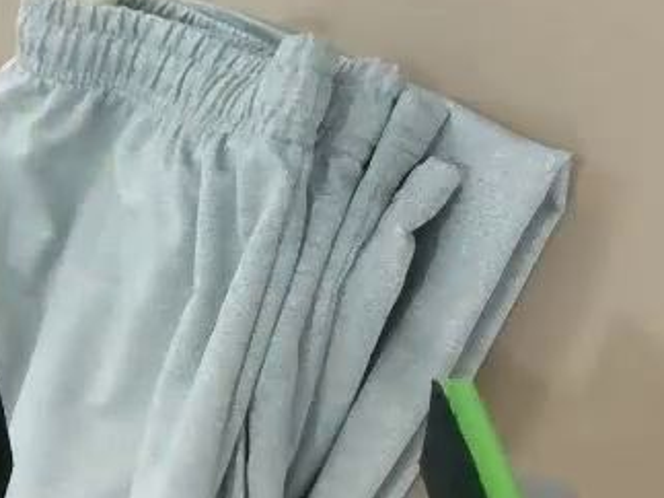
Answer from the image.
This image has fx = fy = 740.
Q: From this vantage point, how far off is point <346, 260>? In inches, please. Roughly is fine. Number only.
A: 10
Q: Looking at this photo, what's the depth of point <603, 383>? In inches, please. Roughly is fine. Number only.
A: 9
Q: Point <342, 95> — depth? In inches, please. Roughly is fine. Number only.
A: 10
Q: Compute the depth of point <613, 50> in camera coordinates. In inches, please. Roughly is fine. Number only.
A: 9
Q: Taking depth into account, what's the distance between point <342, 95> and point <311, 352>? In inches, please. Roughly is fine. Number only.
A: 4
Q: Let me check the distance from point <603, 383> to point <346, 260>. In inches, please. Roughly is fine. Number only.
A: 4
